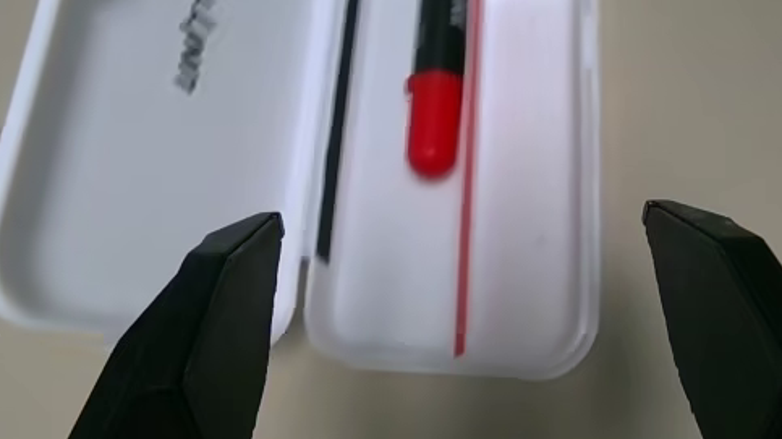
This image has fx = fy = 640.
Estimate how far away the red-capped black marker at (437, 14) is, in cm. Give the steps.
Real size ≈ 1.5 cm
Edge pixels: (422, 14), (466, 16)
Size in pixels = sqrt((466 - 422)^2 + (16 - 14)^2) = 44 px
Distance = focal length * real size / size in pixels = 640 * 1.5 / 44 = 21.8 cm
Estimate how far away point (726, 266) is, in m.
0.090
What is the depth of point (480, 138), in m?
0.206
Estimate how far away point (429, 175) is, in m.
0.203
